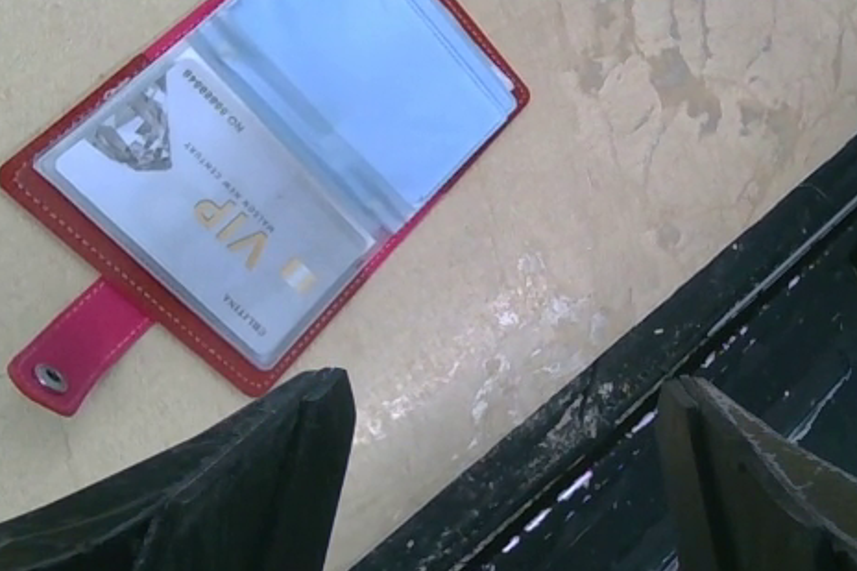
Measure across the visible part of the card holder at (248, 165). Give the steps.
True size ≈ 19.0 cm
Edges: (14, 375), (463, 11)
Size in the image = √((463 - 14)² + (375 - 11)²) = 578 px
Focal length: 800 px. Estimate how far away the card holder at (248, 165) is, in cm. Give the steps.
Depth = focal length × true size / size in the image = 800 × 19.0 / 578 = 26.3 cm
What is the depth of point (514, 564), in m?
0.317
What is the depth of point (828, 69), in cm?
43.1
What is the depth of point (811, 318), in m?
0.412
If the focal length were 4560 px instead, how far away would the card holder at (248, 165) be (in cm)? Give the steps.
Depth = focal length × true size / size in the image = 4560 × 19.0 / 578 = 149.9 cm
